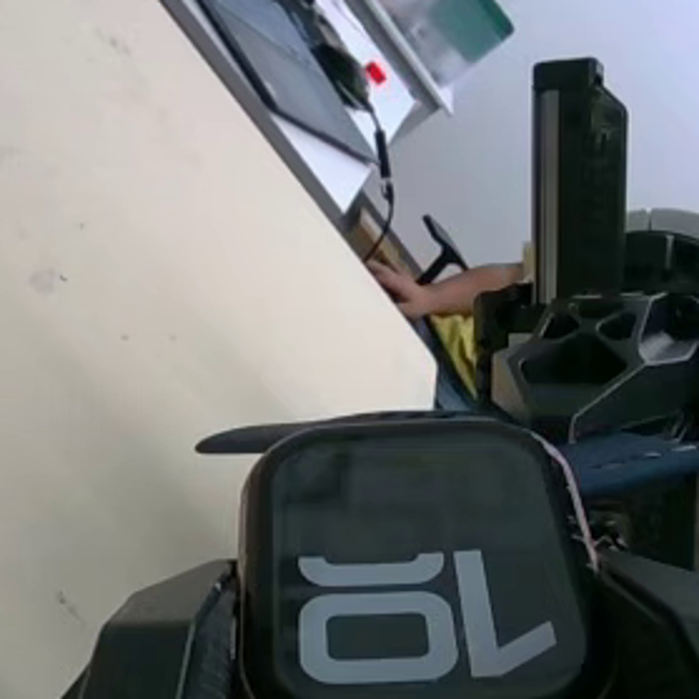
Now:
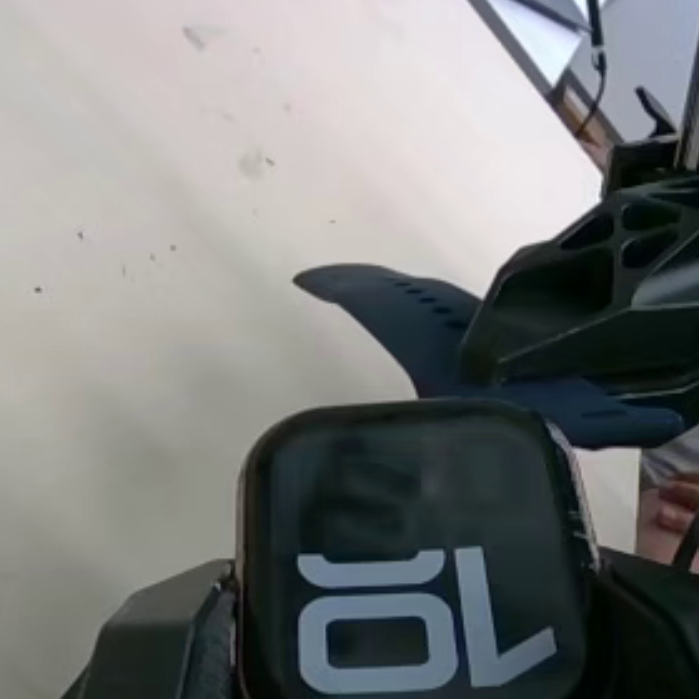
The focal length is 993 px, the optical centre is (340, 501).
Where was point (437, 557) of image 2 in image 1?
moved
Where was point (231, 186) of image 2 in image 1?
[23, 301]
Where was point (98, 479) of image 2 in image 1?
out of view
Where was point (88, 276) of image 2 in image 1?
out of view
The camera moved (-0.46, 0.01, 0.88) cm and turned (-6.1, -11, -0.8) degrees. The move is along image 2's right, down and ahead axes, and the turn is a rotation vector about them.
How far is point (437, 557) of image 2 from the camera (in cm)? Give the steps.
Same point in image 1: it moved, so can't triangulate
Depth by eye ≈ 9.4 cm
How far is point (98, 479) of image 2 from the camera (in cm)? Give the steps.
Same point in image 1: out of view, so can't triangulate
Depth by eye ≈ 19.8 cm
